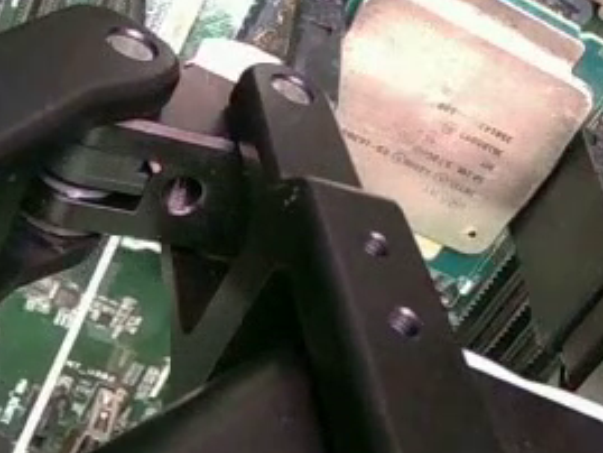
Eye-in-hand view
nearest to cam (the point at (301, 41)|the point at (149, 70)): The point at (149, 70).
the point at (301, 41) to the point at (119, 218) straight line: 3.9 cm.
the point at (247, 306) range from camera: 9.8 cm.
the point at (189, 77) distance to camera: 11.8 cm.
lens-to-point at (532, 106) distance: 13.7 cm.
